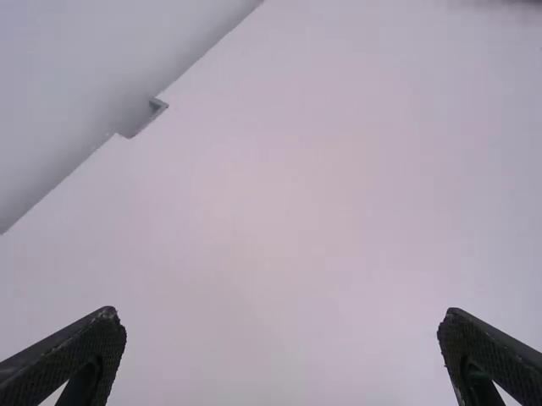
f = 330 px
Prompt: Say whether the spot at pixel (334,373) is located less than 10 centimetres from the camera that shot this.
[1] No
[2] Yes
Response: 1

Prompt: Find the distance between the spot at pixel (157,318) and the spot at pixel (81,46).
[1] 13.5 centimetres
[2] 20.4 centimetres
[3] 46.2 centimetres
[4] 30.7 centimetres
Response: 4

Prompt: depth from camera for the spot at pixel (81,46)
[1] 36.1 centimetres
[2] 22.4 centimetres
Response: 1

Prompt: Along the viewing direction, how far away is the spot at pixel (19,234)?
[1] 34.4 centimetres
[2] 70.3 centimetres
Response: 1

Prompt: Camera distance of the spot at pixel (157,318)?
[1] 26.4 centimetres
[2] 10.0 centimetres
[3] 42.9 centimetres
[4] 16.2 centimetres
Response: 1

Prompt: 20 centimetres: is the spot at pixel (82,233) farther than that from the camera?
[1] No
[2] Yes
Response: 2

